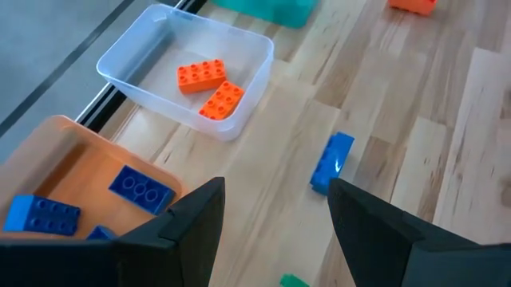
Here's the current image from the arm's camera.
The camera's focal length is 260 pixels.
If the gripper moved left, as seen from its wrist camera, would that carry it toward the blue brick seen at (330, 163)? No.
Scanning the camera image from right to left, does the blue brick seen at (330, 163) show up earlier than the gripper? Yes.
